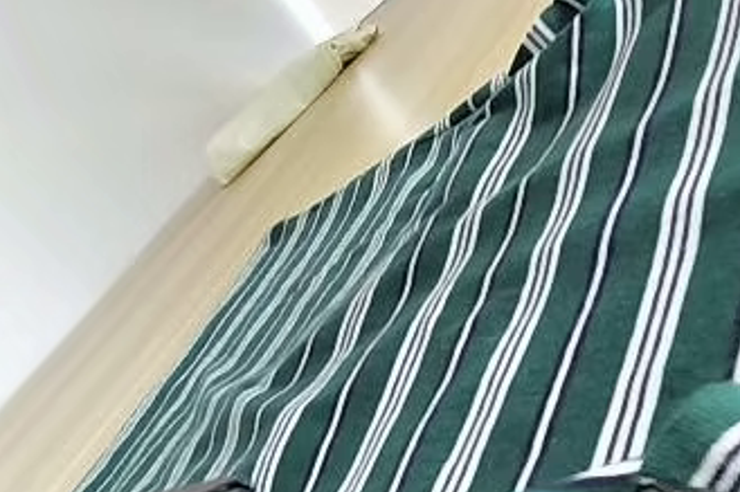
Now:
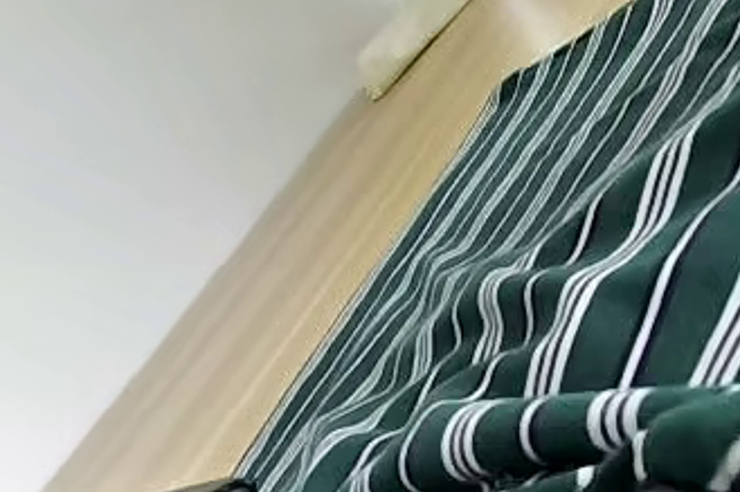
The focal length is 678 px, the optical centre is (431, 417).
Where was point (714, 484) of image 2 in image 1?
on the gripper
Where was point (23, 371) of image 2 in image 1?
out of view
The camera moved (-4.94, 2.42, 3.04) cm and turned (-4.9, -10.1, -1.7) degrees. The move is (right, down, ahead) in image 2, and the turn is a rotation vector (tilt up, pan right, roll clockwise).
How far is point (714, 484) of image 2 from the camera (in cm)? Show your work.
In image 1: it moves with the camera, so can't triangulate
Estimated depth ~ 7.8 cm
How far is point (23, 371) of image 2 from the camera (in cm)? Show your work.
In image 1: out of view, so can't triangulate
Estimated depth ~ 60.4 cm
